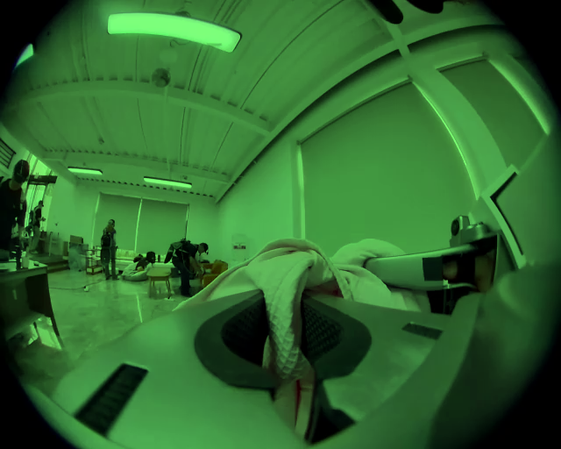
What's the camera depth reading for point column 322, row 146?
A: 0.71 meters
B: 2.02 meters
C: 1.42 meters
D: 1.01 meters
C
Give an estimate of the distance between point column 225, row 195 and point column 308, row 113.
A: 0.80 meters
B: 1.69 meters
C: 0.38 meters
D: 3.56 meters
D
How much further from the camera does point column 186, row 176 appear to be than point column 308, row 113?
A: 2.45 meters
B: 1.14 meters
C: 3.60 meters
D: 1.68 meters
D
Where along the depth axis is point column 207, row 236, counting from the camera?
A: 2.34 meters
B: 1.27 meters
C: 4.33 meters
C
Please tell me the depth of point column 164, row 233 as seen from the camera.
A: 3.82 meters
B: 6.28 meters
A
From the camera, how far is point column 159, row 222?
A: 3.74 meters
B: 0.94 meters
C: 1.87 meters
A
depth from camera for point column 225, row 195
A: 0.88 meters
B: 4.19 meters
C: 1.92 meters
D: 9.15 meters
B
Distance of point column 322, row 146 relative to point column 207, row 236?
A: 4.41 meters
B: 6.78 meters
A
